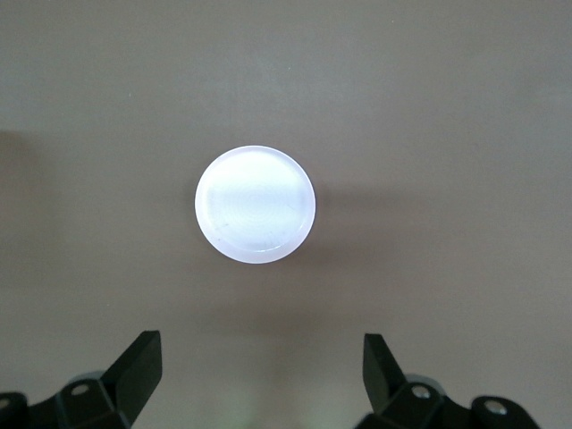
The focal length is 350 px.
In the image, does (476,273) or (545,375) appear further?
(545,375)

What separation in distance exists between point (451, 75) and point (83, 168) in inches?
22.91

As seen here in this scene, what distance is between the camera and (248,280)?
1.908ft

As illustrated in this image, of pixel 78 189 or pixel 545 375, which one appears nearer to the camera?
pixel 78 189

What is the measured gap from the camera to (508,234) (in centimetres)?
56.2

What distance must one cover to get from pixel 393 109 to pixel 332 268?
0.268 metres

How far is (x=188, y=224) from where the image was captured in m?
0.561

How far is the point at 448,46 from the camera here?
1.642ft

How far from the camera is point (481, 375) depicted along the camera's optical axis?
61.9cm

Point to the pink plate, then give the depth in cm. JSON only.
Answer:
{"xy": [256, 216], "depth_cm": 55.6}

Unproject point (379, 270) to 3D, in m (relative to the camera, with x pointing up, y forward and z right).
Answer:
(-0.091, 0.577, 0.152)

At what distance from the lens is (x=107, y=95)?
517 mm

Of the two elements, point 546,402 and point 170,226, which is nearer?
point 170,226

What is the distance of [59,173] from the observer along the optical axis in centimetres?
54.3

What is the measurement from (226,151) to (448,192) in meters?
0.356

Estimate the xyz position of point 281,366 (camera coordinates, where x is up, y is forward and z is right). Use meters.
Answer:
(-0.270, 0.617, -0.013)

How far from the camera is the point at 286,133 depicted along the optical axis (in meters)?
0.529

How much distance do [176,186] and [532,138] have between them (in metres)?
0.558
